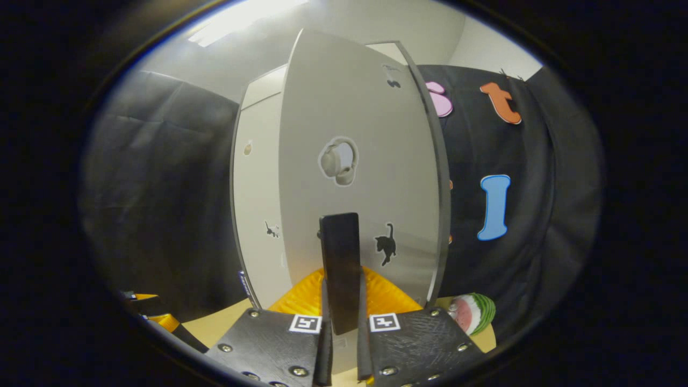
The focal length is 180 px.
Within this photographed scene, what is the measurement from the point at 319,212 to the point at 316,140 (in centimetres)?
7.2

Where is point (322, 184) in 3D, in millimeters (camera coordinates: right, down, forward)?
(-20, -13, 148)

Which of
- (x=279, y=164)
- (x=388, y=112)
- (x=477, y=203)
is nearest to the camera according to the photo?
(x=279, y=164)

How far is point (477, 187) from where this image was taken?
53.2 cm

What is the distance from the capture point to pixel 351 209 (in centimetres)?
15.8

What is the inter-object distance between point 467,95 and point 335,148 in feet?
2.688

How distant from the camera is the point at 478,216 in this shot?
53.6 cm

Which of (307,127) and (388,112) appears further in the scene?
(388,112)

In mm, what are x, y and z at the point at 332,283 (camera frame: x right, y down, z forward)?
(-9, 72, 113)

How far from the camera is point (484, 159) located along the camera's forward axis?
1.674 feet

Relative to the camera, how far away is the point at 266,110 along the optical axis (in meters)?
0.140

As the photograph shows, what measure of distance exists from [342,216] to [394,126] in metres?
0.145

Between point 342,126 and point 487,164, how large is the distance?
680mm

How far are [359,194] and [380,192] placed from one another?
26 millimetres

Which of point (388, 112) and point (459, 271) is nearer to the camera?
point (388, 112)

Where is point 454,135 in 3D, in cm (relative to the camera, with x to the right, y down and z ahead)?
(44.5, -28.5, 55.1)

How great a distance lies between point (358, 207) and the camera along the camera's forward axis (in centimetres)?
16.2

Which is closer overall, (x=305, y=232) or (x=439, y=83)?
(x=305, y=232)

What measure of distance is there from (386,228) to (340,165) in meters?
0.088

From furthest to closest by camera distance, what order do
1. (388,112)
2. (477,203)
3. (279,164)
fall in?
(477,203) > (388,112) > (279,164)

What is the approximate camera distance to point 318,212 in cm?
14.5

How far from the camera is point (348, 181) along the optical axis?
0.158 metres

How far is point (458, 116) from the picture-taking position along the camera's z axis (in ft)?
1.746
